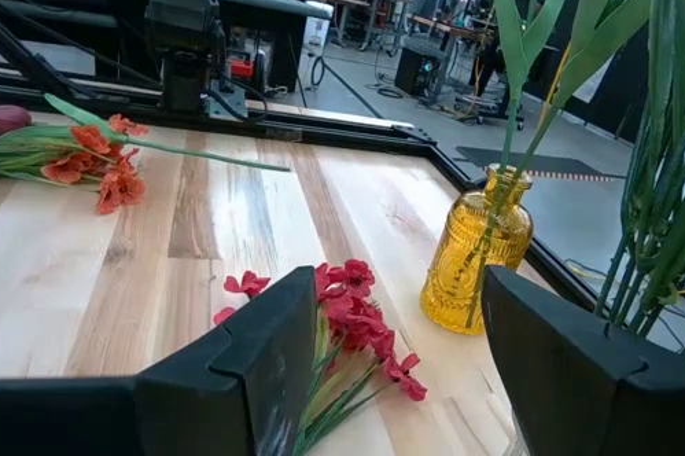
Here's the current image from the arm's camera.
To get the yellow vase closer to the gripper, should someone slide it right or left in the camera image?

left

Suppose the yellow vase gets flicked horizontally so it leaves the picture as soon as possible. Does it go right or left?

right

